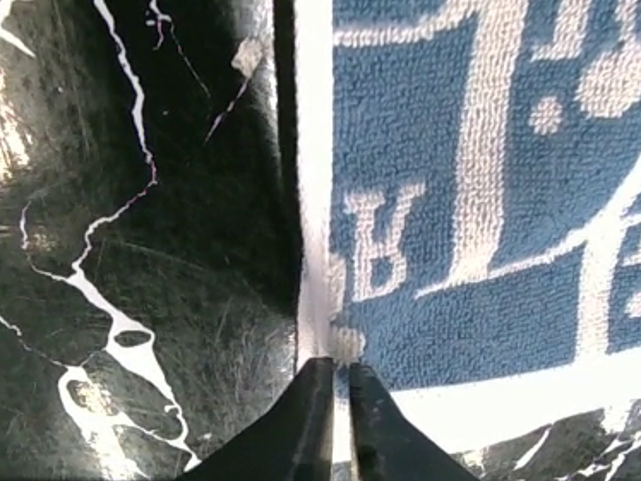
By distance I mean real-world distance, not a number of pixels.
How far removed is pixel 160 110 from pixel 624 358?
137 mm

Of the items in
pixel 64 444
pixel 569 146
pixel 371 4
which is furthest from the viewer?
pixel 64 444

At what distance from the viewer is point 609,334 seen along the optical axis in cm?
16.9

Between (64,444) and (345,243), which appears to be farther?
(64,444)

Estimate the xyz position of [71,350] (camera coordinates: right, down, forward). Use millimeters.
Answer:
(-54, 24, 144)

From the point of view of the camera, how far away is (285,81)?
0.411ft

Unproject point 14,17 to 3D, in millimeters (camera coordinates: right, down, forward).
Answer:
(-48, -35, 110)

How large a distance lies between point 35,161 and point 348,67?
0.058 metres

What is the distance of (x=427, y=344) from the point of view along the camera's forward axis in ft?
0.509

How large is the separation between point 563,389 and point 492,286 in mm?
51

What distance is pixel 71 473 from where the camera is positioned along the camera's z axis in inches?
6.43

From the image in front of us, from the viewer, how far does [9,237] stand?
0.420 feet

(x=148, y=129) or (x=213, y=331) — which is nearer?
(x=148, y=129)

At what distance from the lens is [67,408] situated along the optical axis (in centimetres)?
15.3

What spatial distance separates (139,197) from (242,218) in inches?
0.81

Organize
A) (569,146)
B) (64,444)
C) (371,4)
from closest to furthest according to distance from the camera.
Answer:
(371,4), (569,146), (64,444)

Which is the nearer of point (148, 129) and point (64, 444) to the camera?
point (148, 129)

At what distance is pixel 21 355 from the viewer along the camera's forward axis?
0.142 meters

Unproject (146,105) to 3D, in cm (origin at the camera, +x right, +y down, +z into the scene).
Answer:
(-3.1, -2.4, 12.1)

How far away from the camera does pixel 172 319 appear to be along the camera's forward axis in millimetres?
146

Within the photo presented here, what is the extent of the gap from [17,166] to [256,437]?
0.216 ft

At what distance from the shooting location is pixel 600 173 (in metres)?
0.142
